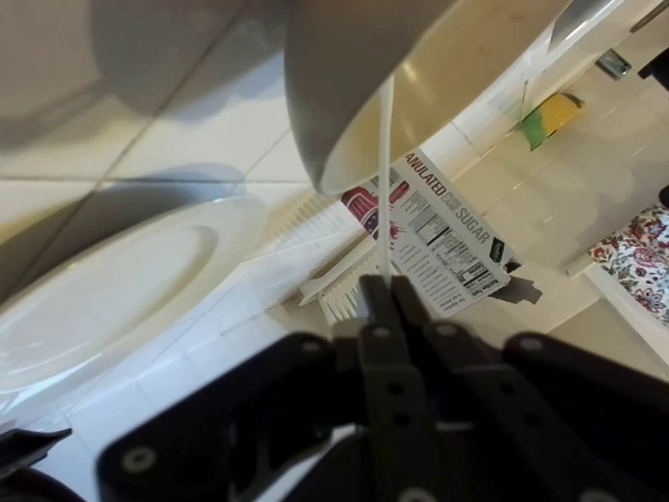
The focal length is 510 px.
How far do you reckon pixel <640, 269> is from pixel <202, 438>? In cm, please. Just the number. 128.1
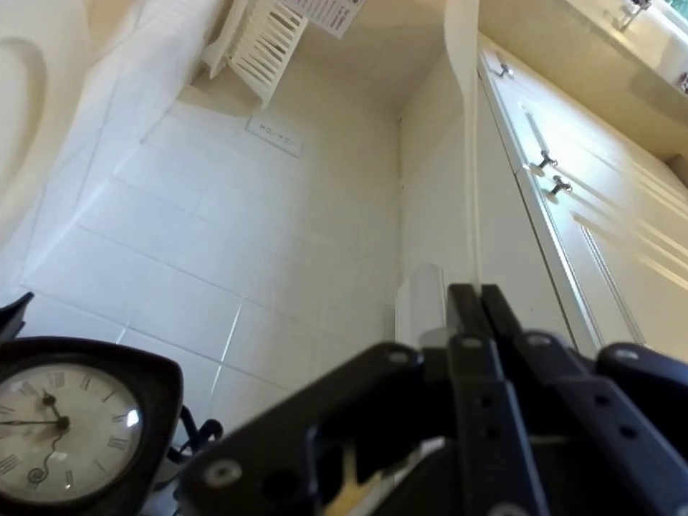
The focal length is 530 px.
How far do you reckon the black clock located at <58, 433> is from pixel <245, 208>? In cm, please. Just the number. 46.4
